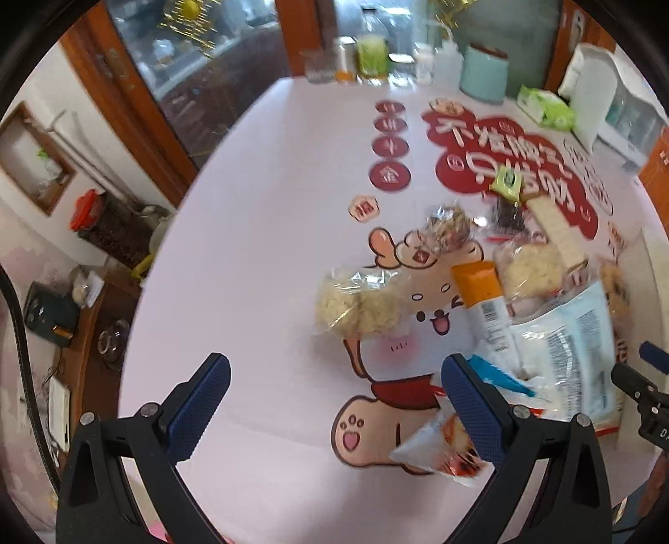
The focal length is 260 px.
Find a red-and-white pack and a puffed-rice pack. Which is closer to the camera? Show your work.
Red-and-white pack: at (435, 448), depth ≈ 15.1 cm
Puffed-rice pack: at (360, 301), depth ≈ 20.1 cm
Depths: 15.1 < 20.1
Closer to the camera: red-and-white pack
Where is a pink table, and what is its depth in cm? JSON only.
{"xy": [272, 176], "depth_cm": 32.0}
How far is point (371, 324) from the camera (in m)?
0.21
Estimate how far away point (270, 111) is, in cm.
40.8
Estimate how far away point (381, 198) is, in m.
0.28
